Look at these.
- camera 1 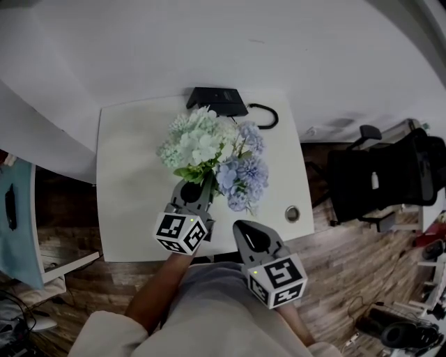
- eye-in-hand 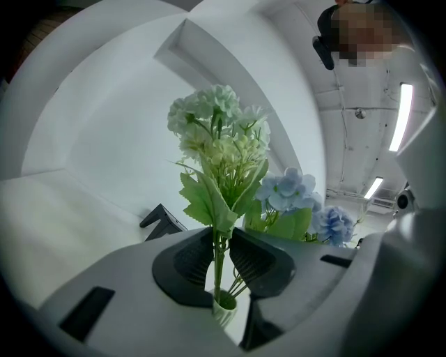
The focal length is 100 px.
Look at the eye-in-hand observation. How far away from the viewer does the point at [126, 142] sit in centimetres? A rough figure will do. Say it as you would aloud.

Twenty-eight centimetres

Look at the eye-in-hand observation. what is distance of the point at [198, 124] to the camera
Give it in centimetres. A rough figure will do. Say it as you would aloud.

Nine centimetres

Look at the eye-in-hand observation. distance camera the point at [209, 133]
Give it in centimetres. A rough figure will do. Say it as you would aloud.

Nine centimetres

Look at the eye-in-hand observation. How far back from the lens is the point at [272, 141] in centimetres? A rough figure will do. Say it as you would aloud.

Sixty-five centimetres

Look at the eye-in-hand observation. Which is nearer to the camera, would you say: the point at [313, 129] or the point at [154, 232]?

The point at [154, 232]

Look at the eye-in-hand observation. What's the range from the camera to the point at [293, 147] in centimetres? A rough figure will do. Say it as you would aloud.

Sixty centimetres

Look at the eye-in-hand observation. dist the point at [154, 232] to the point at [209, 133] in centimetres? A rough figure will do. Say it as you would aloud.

Thirty centimetres

